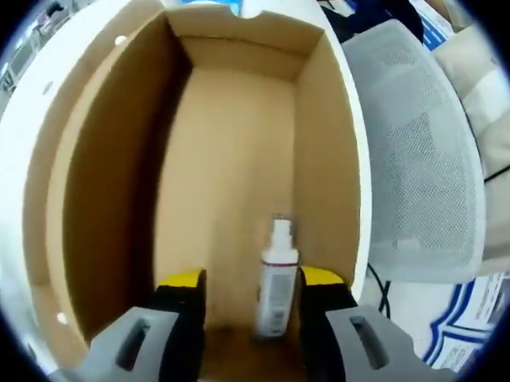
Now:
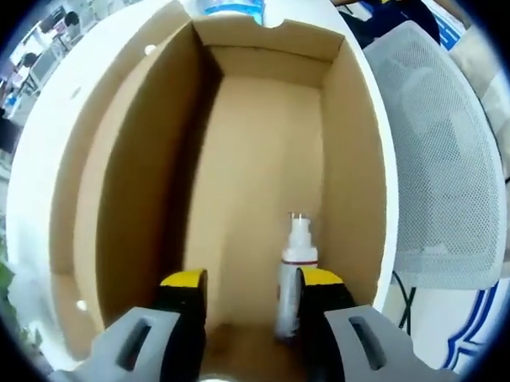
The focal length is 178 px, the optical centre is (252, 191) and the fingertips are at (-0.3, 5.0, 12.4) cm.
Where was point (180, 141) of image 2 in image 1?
[147, 136]
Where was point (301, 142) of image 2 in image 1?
[272, 138]
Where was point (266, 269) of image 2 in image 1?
[241, 270]
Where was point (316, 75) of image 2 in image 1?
[290, 68]
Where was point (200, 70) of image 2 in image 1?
[170, 61]
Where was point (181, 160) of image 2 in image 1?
[148, 155]
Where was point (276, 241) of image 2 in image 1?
[249, 242]
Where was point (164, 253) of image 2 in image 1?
[135, 258]
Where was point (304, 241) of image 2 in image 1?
[285, 243]
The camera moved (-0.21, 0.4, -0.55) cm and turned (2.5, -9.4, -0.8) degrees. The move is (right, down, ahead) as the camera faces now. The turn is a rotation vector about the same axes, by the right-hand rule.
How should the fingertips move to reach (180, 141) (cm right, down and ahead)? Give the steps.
Same point in image 1: (147, 136)
Lens distortion: too large to triangulate
Depth ≈ 15.3 cm
Right of the camera ≈ -6.7 cm
Down from the camera ≈ -4.7 cm
Offset = (right, down, depth) − fingertips = (-6.7, -4.7, 15.3) − (-0.3, 5.0, 12.4) = (-6.4, -9.7, 2.9) cm
Between the fingers? no
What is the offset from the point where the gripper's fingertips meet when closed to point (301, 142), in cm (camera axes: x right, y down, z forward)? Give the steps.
Same point in image 1: (272, 138)
Lens distortion: small
With the camera's turn undone = (272, 138) rotated by (-2.5, 9.4, 0.8) degrees = (303, 145)
Shift in y = 145 − 142 = 3 px, too small to triangulate
Depth ≈ 17.4 cm
Right of the camera ≈ 5.1 cm
Down from the camera ≈ -5.0 cm
Offset = (right, down, depth) − fingertips = (5.1, -5.0, 17.4) − (-0.3, 5.0, 12.4) = (5.4, -10.0, 5.0) cm
Between the fingers? no
